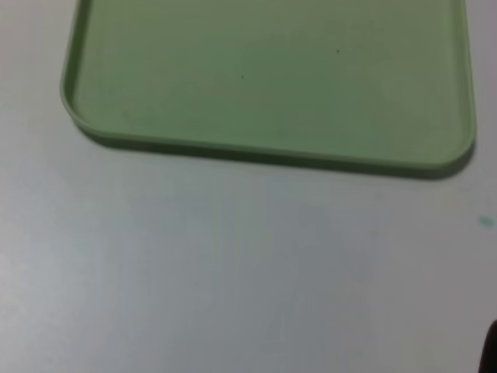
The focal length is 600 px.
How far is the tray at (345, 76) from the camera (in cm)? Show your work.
Physical size ~ 26.3 cm
Opposite edges: (63, 80), (470, 80)
Size in the image = 470 - 63 = 407 px
Distance from the camera = focal length * physical size / size in the image = 600 * 26.3 / 407 = 38.8 cm
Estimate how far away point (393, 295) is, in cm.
35.2
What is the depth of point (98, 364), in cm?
32.9
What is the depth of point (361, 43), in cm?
41.1
